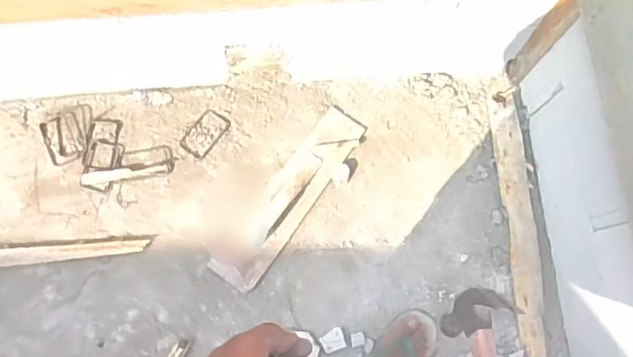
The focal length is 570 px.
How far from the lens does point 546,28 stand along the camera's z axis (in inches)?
49.40

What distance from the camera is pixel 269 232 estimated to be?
1.36 metres

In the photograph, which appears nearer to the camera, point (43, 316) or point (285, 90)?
point (43, 316)

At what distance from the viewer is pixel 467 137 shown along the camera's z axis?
1430mm

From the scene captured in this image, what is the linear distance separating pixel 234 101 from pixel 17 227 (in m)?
0.60

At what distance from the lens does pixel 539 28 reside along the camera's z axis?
128.1 cm

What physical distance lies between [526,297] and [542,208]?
0.22 m

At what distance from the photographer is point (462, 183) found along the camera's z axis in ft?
4.63

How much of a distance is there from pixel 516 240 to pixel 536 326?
20.0 cm

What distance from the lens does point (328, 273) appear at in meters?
1.34

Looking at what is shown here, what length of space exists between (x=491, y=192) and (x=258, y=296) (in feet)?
2.01

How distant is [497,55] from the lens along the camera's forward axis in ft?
4.71

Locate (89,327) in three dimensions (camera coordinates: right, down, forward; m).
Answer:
(-0.519, 0.339, 1.307)

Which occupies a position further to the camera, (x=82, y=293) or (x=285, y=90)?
(x=285, y=90)

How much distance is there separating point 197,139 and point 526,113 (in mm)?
821

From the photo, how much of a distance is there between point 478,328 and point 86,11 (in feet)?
2.88

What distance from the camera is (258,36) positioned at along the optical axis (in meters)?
1.40

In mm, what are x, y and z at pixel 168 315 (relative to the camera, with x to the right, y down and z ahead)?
(-345, 320, 1339)

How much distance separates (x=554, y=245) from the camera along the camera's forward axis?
1.35 meters

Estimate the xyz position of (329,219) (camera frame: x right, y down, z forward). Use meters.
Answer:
(0.031, 0.100, 1.381)
